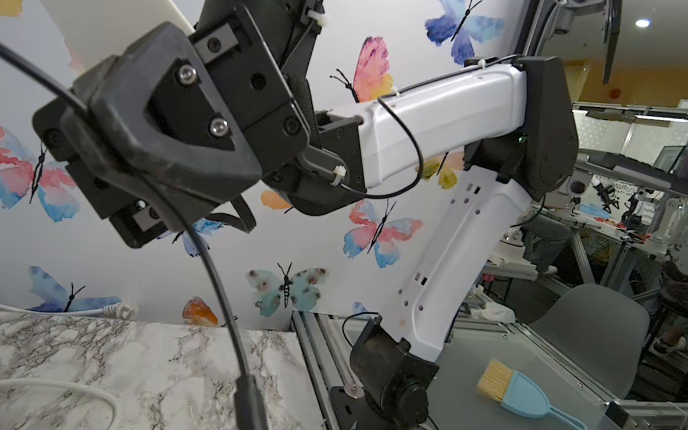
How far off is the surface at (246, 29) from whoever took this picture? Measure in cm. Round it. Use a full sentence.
The distance between the camera and the surface at (246, 29) comes out to 15 cm.
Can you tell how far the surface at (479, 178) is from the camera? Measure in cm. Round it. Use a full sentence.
The scene depth at the surface at (479, 178) is 41 cm.
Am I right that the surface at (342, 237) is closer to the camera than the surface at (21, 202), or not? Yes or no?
no
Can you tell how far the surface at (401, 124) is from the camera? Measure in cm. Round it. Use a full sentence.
In camera coordinates, the surface at (401, 124) has a depth of 30 cm.
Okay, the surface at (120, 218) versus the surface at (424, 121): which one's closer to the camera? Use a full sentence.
Between the surface at (424, 121) and the surface at (120, 218), the nearer to the camera turns out to be the surface at (120, 218).
